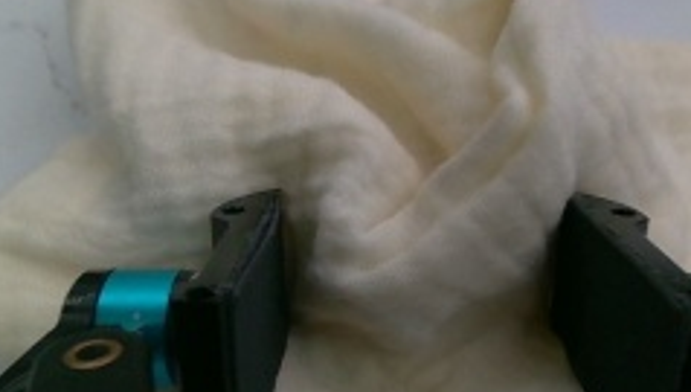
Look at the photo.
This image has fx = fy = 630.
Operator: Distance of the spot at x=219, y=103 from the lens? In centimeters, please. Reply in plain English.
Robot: From where the picture was taken, the spot at x=219, y=103 is about 11.5 cm away.
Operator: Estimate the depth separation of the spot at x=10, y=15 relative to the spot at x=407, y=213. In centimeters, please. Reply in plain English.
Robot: The camera's distance to the spot at x=10, y=15 is greater than its distance to the spot at x=407, y=213 by 7.5 cm.
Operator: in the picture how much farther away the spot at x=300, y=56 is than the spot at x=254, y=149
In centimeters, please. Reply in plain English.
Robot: The depth gap between the spot at x=254, y=149 and the farther spot at x=300, y=56 is 2.5 cm.
